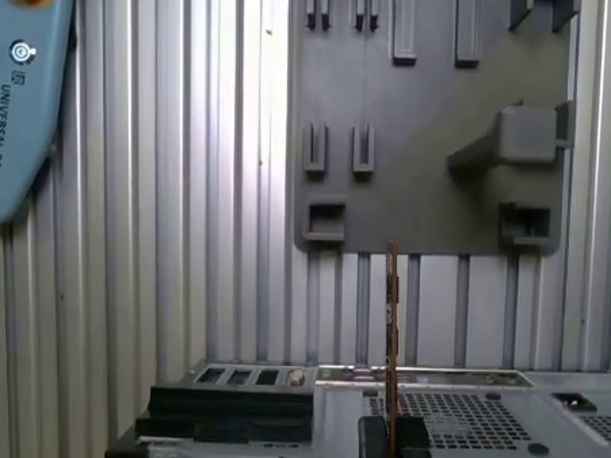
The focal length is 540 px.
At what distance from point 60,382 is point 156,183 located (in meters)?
0.177

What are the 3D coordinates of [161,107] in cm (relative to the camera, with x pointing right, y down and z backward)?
(-10.8, -9.1, -42.2)

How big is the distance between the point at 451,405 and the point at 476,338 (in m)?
0.101

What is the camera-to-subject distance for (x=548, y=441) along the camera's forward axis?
0.269 meters

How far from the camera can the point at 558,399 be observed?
371 mm

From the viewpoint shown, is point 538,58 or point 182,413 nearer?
point 182,413

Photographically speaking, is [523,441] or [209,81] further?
[209,81]

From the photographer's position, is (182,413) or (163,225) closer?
(182,413)

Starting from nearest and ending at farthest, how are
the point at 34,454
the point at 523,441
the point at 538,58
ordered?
the point at 523,441
the point at 538,58
the point at 34,454

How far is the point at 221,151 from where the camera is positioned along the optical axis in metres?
0.420

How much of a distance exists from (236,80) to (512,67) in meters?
0.208

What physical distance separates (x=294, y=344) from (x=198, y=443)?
0.162 m

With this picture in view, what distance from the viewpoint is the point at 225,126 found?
42.0 centimetres

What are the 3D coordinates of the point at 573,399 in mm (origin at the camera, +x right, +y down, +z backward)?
(196, 124, -368)

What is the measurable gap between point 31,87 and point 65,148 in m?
0.050

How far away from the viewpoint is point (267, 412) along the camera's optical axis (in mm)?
276

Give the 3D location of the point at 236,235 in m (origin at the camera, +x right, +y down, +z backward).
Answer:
(-0.053, 0.005, -0.420)

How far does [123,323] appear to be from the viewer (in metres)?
0.424

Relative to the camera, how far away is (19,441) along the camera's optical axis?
0.433 m

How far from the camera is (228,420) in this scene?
27.4cm

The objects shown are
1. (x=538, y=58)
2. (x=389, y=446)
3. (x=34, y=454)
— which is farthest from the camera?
(x=34, y=454)

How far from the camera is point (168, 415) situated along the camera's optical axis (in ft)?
0.904

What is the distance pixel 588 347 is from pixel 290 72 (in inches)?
12.50
